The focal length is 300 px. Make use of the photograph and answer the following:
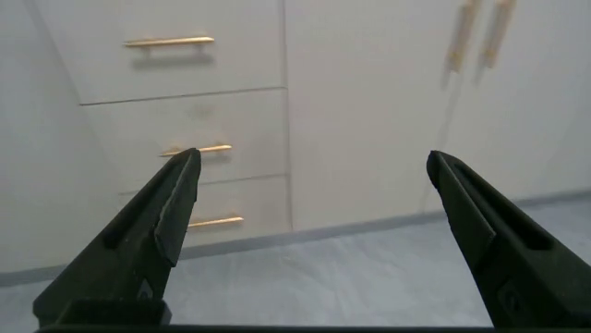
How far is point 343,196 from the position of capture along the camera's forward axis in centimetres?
89.3

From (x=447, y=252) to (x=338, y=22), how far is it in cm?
78.4

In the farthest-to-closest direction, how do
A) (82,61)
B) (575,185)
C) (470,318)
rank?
1. (575,185)
2. (470,318)
3. (82,61)

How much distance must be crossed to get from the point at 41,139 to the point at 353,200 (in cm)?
77.6

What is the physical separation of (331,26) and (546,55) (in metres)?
0.57

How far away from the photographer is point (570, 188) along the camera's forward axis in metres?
1.14

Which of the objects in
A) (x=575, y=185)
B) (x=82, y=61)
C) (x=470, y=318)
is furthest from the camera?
(x=575, y=185)

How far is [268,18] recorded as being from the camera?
1.813 feet

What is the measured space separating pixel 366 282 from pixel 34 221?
2.906 feet

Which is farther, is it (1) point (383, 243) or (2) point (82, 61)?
(1) point (383, 243)

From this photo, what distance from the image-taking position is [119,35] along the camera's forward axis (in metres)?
0.52

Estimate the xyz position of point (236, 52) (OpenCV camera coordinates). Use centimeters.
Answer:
(-11.0, -21.9, 57.7)

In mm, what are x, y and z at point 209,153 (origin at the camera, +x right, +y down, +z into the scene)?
(-197, -30, 698)

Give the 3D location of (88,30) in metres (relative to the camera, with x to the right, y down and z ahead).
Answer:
(-0.351, -0.230, 0.507)

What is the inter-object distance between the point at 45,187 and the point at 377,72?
2.593ft

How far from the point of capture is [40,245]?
30.68 inches

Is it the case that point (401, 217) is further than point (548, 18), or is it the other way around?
point (401, 217)

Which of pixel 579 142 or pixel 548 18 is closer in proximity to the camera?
pixel 548 18

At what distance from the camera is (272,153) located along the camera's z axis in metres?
0.74

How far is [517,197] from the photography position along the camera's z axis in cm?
109.9

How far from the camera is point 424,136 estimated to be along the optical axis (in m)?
0.82

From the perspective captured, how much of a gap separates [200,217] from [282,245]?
0.954 ft

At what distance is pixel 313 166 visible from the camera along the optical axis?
2.614 ft
